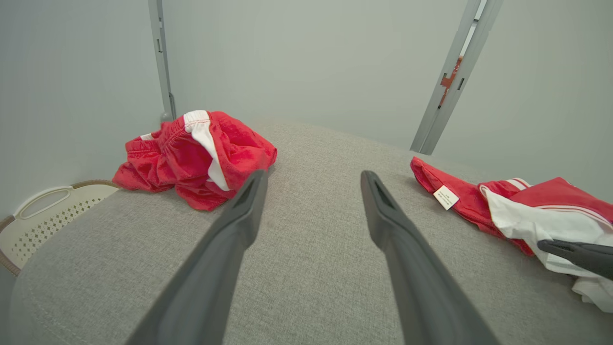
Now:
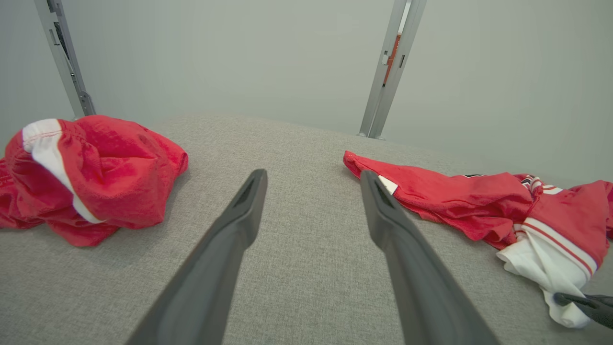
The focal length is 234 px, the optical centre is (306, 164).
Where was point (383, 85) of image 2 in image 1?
[438, 107]
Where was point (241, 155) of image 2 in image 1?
[313, 156]
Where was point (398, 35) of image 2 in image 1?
[459, 58]
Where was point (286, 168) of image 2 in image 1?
[352, 172]
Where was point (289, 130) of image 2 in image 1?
[350, 140]
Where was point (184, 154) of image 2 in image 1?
[274, 149]
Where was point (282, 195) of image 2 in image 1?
[351, 193]
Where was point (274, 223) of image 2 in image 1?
[347, 214]
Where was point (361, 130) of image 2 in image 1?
[411, 148]
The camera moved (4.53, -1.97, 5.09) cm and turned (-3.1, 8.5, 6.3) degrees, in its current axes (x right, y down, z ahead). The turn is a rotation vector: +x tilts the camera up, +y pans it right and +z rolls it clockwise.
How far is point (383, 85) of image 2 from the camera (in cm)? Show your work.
Same point in image 1: (438, 107)
Lens distortion: small
With the camera's turn undone = (438, 107) rotated by (3.1, -8.5, -6.3) degrees = (390, 86)
Disparity in x = 390 - 383 = 7 px, too small to triangulate
Estimated depth: about 72.2 cm
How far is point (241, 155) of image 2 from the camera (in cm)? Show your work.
Same point in image 1: (313, 156)
Lens distortion: small
With the camera's turn undone = (313, 156) rotated by (3.1, -8.5, -6.3) degrees = (277, 144)
Disparity in x = 277 - 241 = 36 px
Pixels from centre = 277 - 306 = -29 px
Depth = (focal length * move right - pixels from centre * move ahead) / disparity = (234 * 4.53 - (-29) * 5.09) / 36 = (1060.02 - (-147.61)) / 36 = 1207.63 / 36 = 33.5 cm
